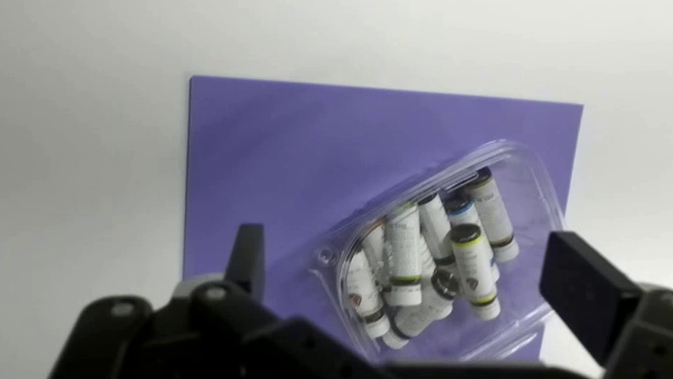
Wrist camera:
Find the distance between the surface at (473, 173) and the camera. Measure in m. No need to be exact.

0.42 m

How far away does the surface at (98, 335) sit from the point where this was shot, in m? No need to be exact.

0.10 m

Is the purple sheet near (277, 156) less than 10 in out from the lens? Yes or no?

no

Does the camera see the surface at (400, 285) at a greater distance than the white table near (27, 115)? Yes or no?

yes

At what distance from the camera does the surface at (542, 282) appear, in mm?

164 mm

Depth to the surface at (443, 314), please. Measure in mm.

425 mm

